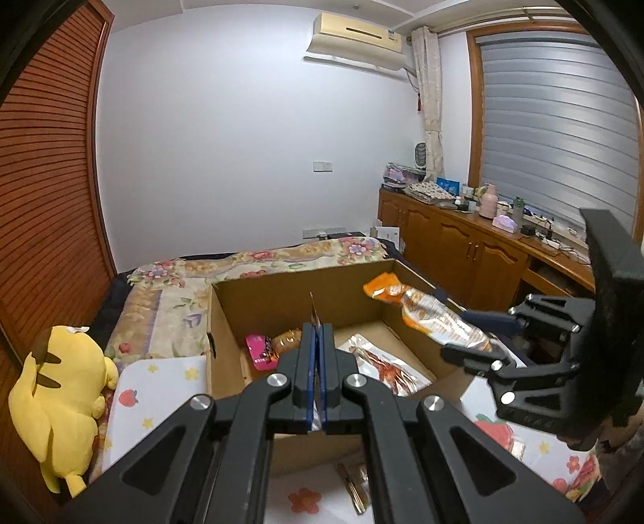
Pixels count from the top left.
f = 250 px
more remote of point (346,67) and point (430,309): point (346,67)
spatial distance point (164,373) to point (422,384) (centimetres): 38
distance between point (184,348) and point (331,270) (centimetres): 59
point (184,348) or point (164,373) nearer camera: point (164,373)
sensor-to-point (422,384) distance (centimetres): 30
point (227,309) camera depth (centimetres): 34
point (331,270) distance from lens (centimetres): 38
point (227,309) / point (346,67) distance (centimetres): 221
